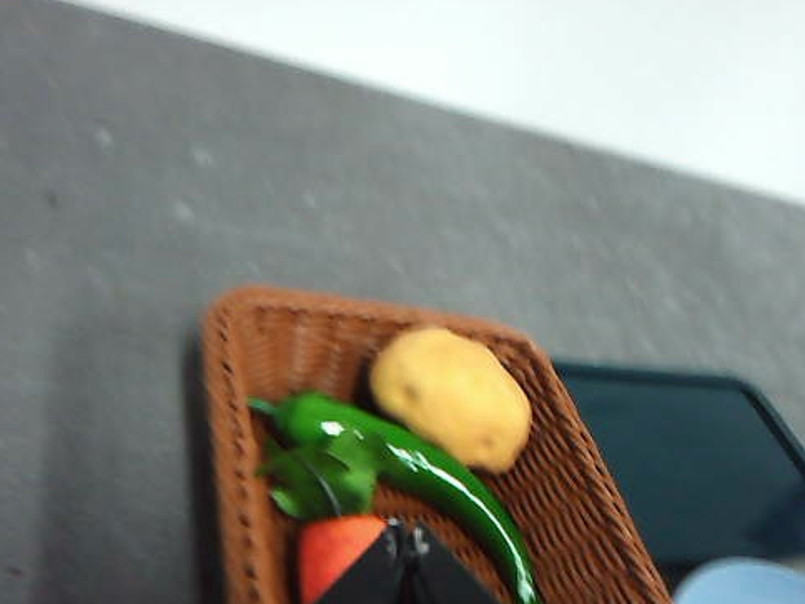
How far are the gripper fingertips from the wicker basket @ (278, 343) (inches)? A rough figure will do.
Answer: 10 inches
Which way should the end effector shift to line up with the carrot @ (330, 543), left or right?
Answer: Left
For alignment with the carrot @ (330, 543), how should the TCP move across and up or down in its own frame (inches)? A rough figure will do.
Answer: Left: 1 inch, down: 4 inches
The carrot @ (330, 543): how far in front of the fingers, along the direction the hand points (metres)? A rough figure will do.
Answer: 0.15 metres
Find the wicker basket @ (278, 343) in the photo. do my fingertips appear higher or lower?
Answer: Lower
